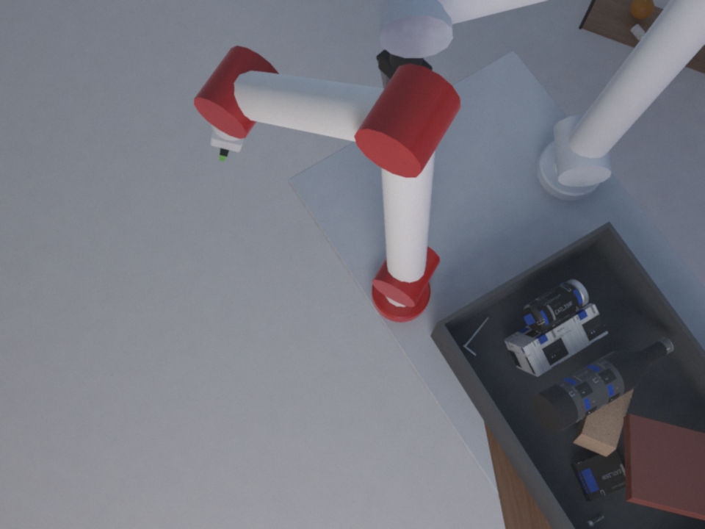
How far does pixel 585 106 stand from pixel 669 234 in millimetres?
527

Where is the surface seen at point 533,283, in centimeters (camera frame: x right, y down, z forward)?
(37.4, 3.9, 156.6)

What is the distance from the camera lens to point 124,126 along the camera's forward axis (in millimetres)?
2593

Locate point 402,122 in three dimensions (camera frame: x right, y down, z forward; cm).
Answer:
(5.6, -16.0, 85.1)

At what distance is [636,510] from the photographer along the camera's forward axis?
4.699 feet

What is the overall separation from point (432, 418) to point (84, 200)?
1.334 meters

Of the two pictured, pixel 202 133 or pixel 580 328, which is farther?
pixel 202 133

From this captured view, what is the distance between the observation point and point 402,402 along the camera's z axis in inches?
91.25

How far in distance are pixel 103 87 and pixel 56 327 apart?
2.811ft

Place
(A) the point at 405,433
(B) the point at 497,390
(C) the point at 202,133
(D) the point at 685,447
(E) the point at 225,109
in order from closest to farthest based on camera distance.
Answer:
1. (E) the point at 225,109
2. (D) the point at 685,447
3. (B) the point at 497,390
4. (A) the point at 405,433
5. (C) the point at 202,133

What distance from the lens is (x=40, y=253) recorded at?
8.047 ft

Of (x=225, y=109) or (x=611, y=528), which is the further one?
(x=611, y=528)

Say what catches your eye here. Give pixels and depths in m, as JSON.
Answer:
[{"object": "hex key", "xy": [473, 336], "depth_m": 1.525}]

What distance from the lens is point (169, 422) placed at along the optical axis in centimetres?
229.4

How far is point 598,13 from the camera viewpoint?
2.734 meters

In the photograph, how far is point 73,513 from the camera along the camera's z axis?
2.213 metres

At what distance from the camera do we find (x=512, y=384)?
1502 mm

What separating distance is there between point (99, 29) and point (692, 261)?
2190mm
